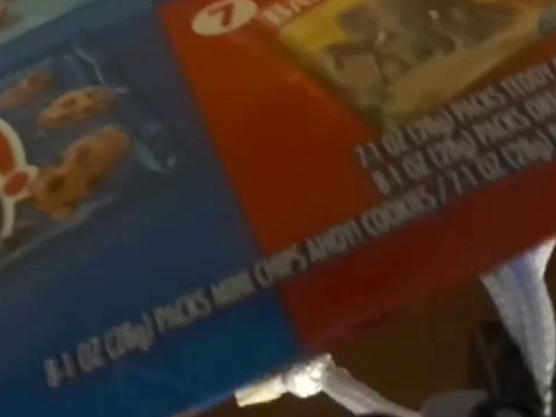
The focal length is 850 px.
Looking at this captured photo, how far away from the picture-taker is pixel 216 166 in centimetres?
13.9

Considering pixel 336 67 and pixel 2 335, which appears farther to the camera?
pixel 336 67

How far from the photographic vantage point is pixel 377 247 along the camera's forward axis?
4.46 inches

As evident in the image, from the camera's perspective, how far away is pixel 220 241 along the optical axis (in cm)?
12.4

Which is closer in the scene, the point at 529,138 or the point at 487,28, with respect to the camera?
the point at 529,138

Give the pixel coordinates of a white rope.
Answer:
(527, 315)

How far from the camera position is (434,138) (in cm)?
12.9

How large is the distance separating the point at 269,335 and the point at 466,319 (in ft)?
0.721

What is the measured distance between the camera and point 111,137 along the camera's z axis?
15.6 centimetres

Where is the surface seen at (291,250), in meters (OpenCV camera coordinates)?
(0.002, 0.006, 0.117)

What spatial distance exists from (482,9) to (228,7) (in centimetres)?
5.8

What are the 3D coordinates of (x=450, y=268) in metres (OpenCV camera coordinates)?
(0.022, 0.008, 0.107)

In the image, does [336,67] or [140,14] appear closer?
[336,67]

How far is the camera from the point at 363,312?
4.12 inches

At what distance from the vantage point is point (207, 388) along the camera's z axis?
4.05 inches

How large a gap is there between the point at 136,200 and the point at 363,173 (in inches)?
1.45

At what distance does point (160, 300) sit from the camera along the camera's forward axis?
11.7 centimetres

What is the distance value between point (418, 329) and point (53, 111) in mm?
185
